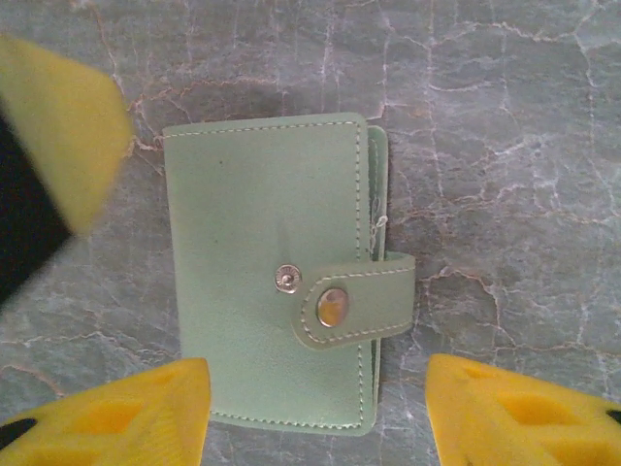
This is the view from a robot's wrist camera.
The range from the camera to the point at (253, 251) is thirteen centimetres.
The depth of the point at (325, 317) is nine centimetres.
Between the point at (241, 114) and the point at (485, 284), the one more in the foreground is the point at (485, 284).
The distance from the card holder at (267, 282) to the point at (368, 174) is five centimetres.
